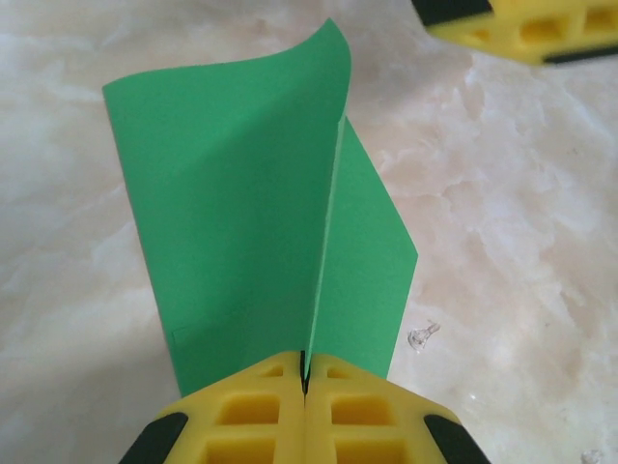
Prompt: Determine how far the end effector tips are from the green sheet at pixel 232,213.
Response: 0.062 m away.

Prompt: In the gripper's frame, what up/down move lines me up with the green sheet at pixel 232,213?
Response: Go 0.021 m up.

